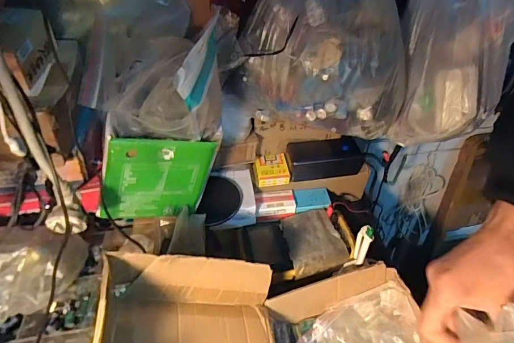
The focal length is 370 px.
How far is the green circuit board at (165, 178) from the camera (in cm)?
46.4
